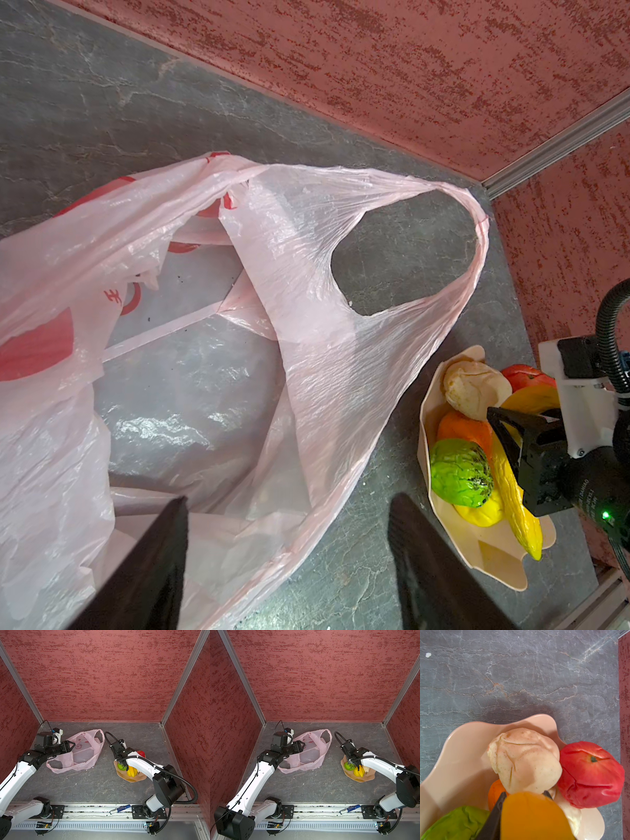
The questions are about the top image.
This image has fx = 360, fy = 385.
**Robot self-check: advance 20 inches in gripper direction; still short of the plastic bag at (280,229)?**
No.

